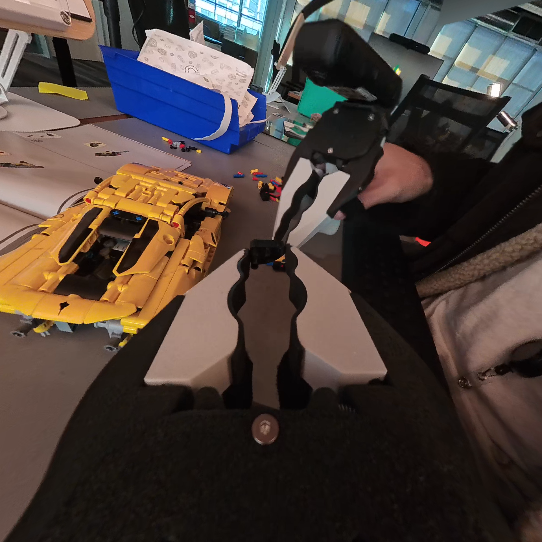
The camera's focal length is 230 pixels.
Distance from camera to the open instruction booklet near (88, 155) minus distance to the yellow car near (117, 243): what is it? Roughly 158 millimetres farther from the camera.
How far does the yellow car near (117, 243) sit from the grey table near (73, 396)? My estimate is 101 millimetres.
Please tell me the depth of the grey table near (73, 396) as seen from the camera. 137 millimetres.
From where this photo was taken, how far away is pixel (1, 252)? I'd say 172 millimetres.
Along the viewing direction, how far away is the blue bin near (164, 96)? Close to 450 millimetres.
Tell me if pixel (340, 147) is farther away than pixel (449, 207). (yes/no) No.
